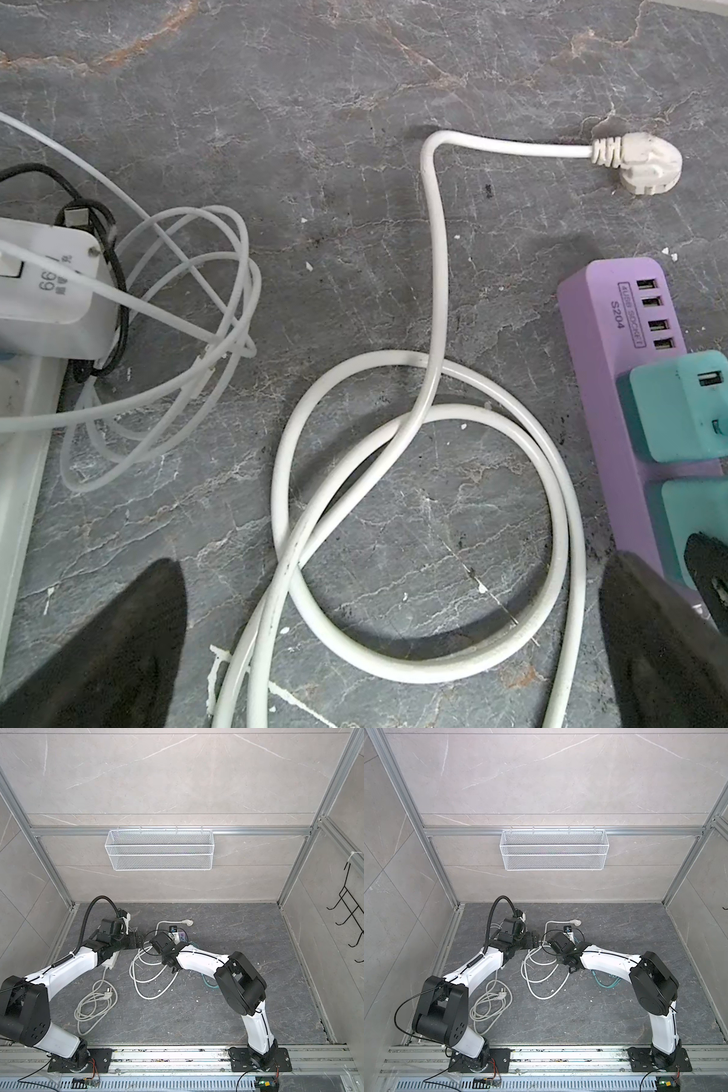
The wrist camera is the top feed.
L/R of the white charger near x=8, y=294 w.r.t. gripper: left
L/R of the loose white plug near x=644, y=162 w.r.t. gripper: right
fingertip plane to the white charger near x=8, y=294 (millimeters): 69
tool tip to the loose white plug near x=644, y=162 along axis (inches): 9.6
